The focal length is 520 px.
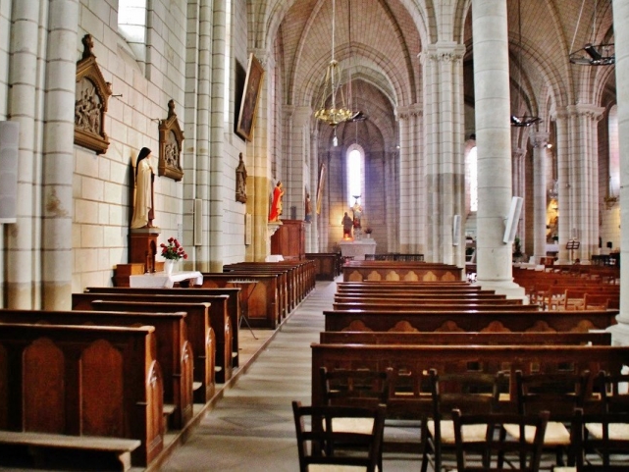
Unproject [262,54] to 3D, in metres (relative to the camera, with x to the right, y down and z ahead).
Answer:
(-1.64, -5.72, 16.34)

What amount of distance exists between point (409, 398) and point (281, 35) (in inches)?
824

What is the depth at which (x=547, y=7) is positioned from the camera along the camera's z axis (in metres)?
20.9

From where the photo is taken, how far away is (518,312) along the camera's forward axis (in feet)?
16.3

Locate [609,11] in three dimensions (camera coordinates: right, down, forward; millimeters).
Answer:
(11484, -8736, 20167)

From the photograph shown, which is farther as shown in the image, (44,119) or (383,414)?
(44,119)

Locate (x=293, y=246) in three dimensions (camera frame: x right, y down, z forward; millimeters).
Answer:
(-794, 416, 19984)

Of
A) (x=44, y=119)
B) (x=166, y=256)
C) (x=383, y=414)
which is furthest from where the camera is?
(x=166, y=256)

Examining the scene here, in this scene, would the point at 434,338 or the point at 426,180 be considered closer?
the point at 434,338

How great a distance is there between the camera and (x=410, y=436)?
13.2ft

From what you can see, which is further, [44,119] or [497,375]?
[44,119]

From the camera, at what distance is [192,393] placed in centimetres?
433

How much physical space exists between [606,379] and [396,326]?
2246mm

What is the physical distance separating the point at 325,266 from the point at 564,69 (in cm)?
1317

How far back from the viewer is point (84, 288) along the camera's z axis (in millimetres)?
6622

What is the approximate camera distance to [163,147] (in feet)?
30.3

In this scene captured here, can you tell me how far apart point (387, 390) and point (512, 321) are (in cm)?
254

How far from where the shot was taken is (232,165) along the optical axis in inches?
537

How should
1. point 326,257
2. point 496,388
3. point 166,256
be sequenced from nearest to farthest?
point 496,388 < point 166,256 < point 326,257

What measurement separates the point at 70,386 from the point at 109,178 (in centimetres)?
468

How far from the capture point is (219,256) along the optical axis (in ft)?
35.4

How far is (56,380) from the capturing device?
3.40 metres

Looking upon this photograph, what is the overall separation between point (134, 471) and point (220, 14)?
32.9 ft
